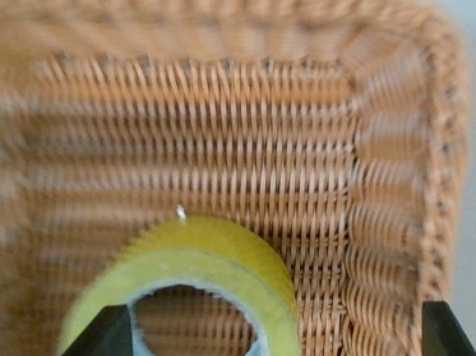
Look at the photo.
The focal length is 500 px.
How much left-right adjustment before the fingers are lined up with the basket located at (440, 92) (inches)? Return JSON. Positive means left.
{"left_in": -2.5}

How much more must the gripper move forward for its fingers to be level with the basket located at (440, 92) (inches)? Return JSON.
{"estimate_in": 1.7}

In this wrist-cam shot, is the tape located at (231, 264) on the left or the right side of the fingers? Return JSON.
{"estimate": "left"}

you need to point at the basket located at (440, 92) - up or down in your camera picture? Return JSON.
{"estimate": "up"}

